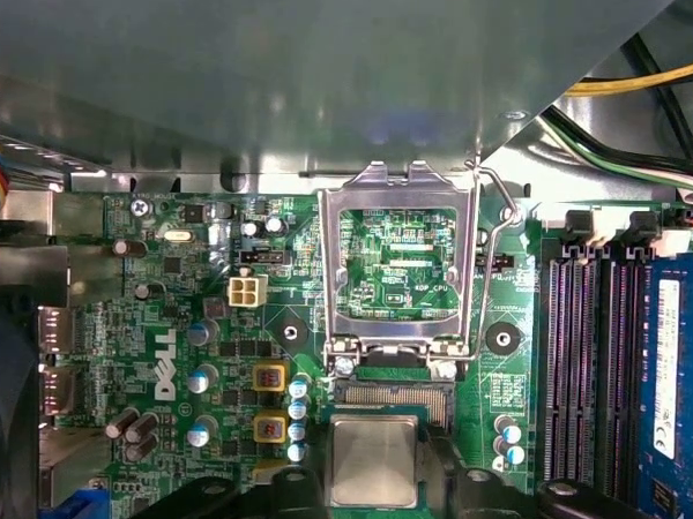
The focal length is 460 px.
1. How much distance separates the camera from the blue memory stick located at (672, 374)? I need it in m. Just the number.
0.13
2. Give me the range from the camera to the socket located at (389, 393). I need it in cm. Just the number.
16
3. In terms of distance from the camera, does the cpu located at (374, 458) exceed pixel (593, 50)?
Yep.
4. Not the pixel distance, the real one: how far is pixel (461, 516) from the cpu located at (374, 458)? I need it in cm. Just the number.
6
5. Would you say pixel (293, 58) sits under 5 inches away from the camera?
Yep.
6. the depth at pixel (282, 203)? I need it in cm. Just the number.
17
